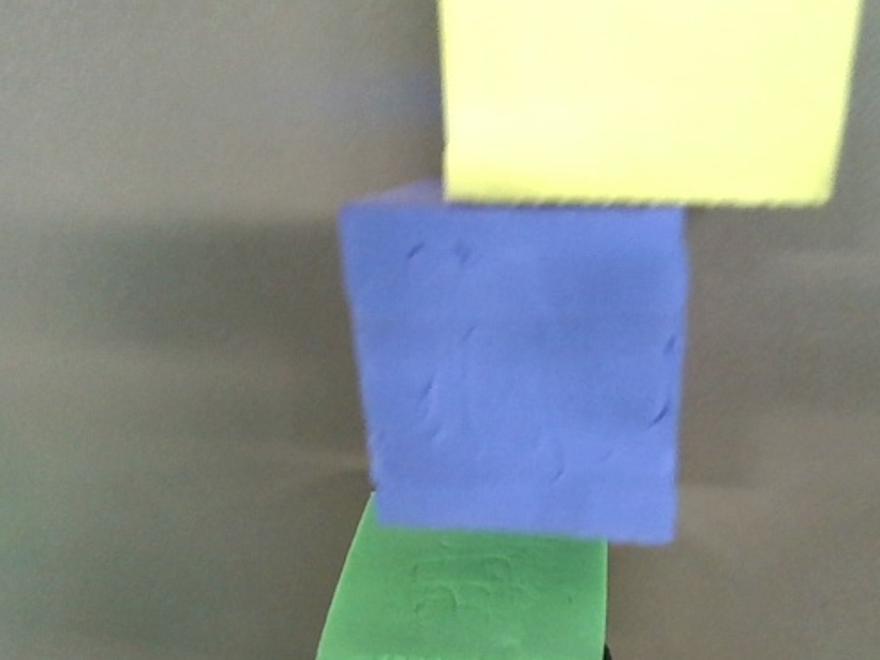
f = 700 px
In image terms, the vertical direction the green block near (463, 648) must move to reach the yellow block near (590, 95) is up.
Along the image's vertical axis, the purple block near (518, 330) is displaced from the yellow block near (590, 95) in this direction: down.
